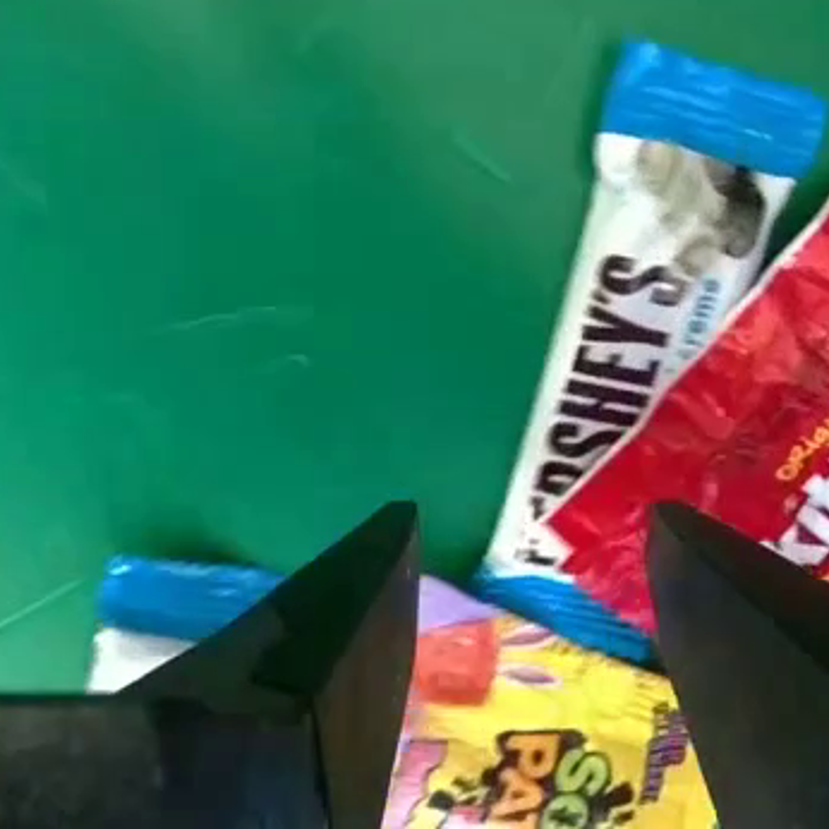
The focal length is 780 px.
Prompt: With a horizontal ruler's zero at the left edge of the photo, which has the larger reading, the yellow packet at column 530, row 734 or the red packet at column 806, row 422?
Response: The red packet.

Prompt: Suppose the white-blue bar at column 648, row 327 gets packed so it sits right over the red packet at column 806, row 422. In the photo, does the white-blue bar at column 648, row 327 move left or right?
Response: Right.

